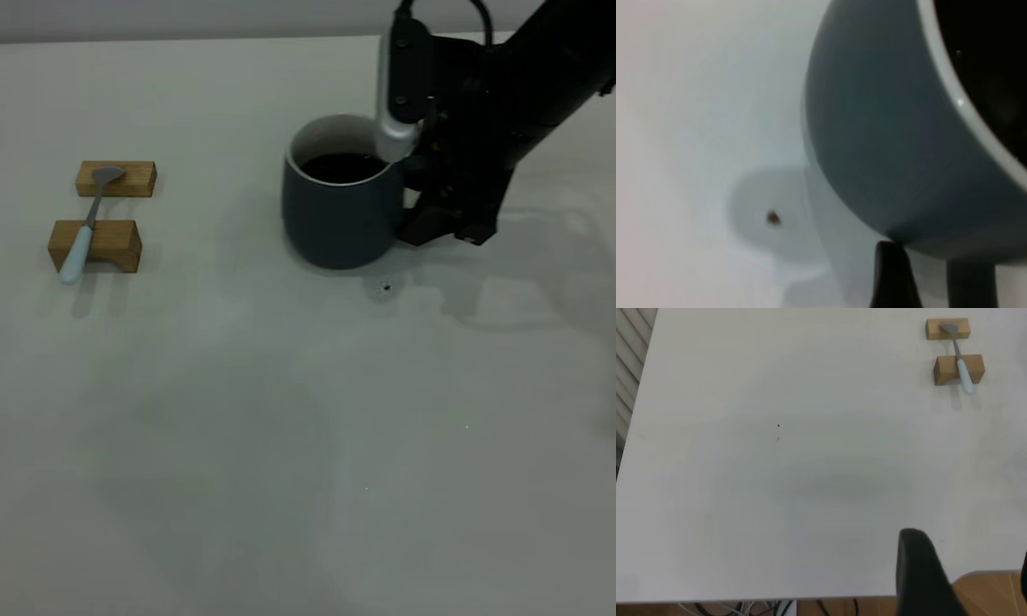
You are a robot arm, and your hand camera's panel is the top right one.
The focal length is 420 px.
Depth of the surface at (624, 152) from the viewer?
144 mm
Estimate depth: the surface at (706, 28).
153 mm
Let me know the depth of the surface at (660, 73).
148 mm
Estimate how far from the lens the surface at (766, 219) is.
148 mm
I want to know how far the surface at (745, 295) is from the camera.
144 mm
The surface at (814, 210) is how far from the surface at (706, 28)?
76 mm
Camera-to-surface at (814, 210) range?
151 mm
